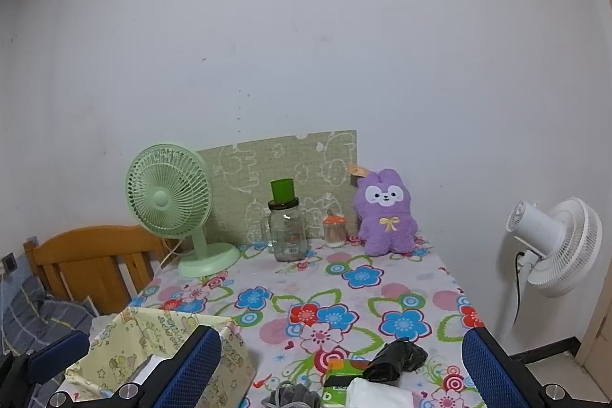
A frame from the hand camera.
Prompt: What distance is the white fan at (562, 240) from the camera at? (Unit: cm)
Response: 60.8 centimetres from the camera.

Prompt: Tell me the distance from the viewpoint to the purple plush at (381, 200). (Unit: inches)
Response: That's 26.7 inches.

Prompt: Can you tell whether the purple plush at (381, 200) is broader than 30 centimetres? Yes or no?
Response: no

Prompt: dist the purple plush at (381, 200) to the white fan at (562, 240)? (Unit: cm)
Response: I'd say 50.4 centimetres.

